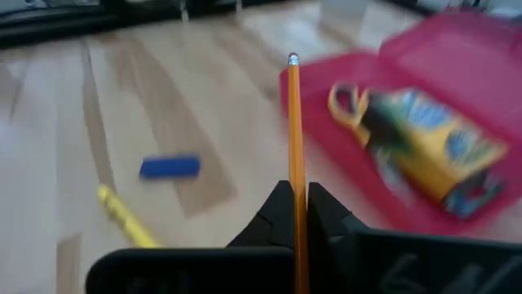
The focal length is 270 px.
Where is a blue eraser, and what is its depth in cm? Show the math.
Pixel: (180, 166)
Edges: (141, 167), (199, 165)
Size in pixels = √((199 − 141)² + (167 − 165)²) = 58 px
Physical size ≈ 5.1 cm
Depth = focal length × physical size / size in pixels = 270 × 5.1 / 58 = 23.7 cm
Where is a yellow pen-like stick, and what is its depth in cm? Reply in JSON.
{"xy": [139, 235], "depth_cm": 19.2}
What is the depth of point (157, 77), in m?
0.35
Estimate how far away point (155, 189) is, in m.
0.23
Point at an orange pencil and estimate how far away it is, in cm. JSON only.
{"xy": [302, 257], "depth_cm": 8.1}
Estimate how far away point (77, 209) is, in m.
0.21
